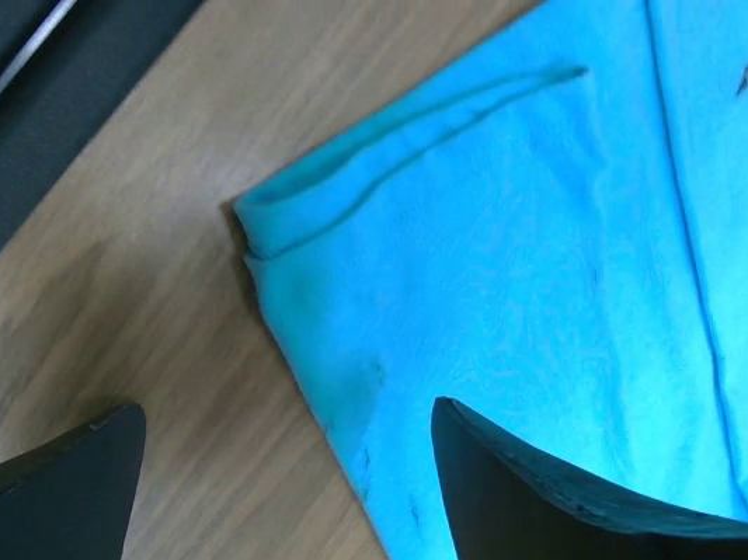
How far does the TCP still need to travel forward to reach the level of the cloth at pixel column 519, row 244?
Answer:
approx. 0.059 metres
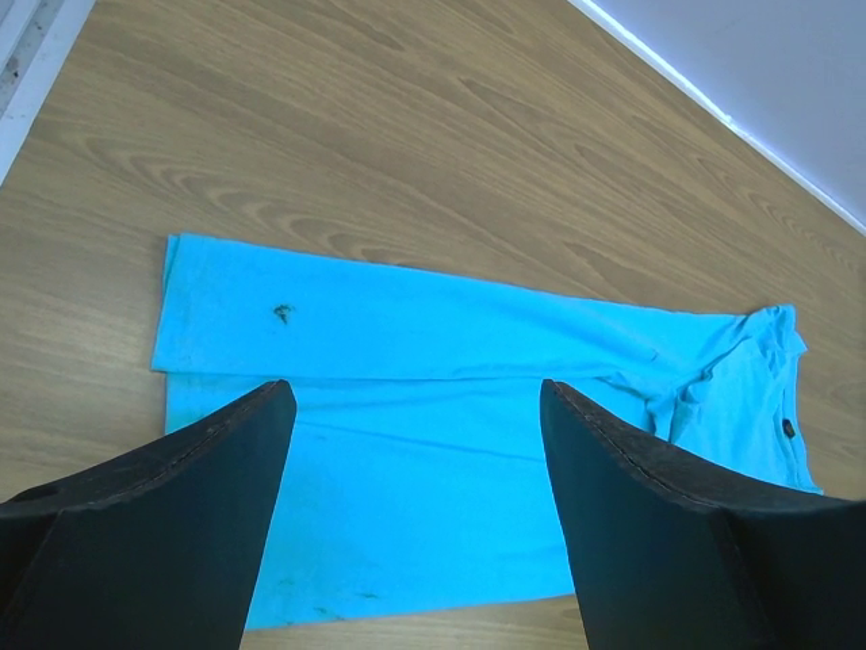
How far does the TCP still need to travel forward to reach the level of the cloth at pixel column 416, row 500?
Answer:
approx. 0.055 metres
